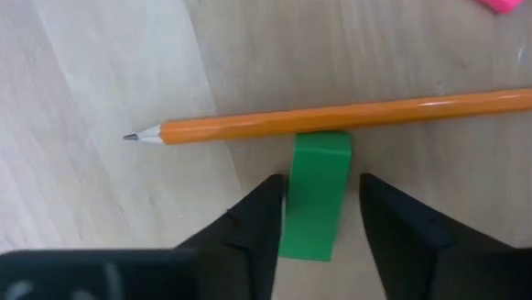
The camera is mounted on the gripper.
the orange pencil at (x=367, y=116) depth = 9.4 centimeters
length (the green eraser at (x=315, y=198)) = 4.3 centimeters
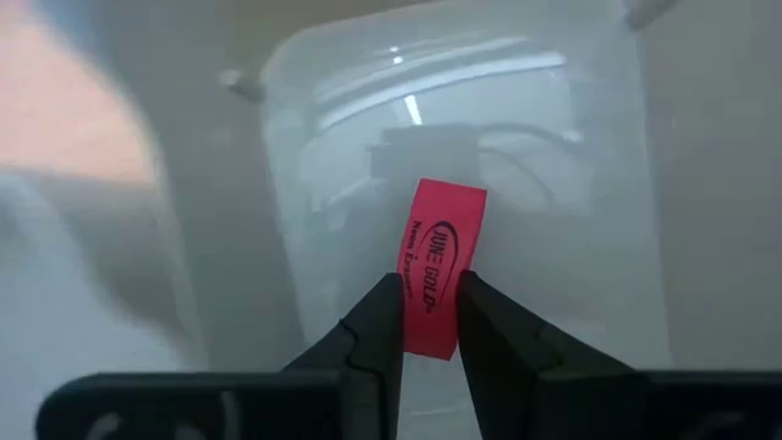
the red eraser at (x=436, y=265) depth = 10.5 centimeters
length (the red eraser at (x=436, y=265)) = 4.7 centimeters
